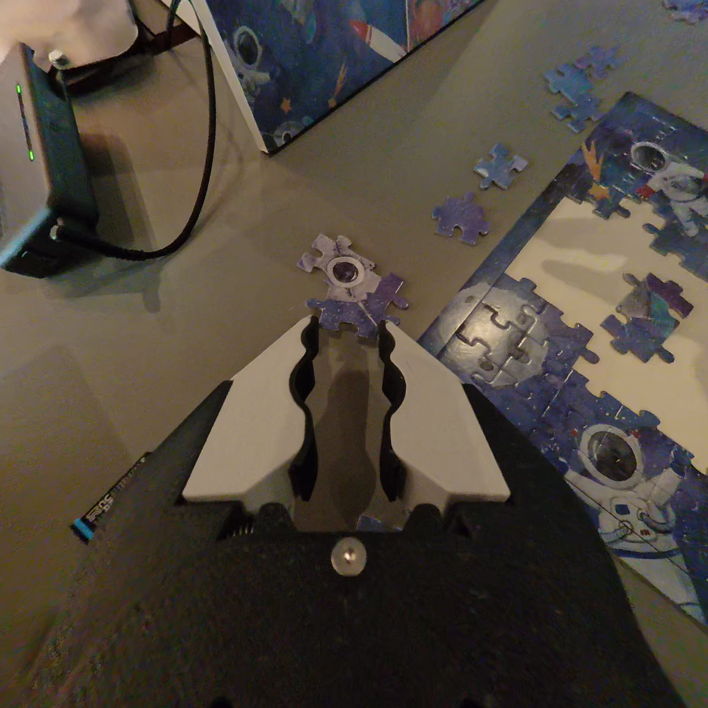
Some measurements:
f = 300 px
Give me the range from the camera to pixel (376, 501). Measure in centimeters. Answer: 14.7 centimeters
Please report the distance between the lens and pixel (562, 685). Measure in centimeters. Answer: 3.8 centimeters
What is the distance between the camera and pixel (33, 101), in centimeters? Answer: 15.9 centimeters
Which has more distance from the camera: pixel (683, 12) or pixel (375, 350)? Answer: pixel (683, 12)
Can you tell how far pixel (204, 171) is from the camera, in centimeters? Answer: 18.6 centimeters
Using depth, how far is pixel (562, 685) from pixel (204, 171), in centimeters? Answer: 24.7 centimeters
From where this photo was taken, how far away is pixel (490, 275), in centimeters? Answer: 18.5 centimeters
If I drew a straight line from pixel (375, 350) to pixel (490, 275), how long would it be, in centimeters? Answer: 8.8 centimeters
